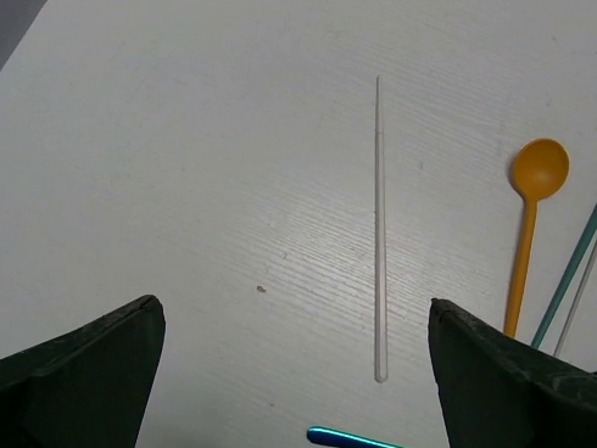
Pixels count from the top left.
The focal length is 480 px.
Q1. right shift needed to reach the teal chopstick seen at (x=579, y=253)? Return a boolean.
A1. True

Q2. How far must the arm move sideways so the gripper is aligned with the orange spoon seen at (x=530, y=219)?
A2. Right 16.8 centimeters.

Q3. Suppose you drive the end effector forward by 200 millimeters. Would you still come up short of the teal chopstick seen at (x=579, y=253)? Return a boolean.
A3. False

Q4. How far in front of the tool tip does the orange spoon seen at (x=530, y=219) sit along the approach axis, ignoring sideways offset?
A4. Around 16.5 centimeters.

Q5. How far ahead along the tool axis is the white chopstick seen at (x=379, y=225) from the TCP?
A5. Around 15.8 centimeters.

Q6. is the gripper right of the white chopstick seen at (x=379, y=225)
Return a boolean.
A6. False

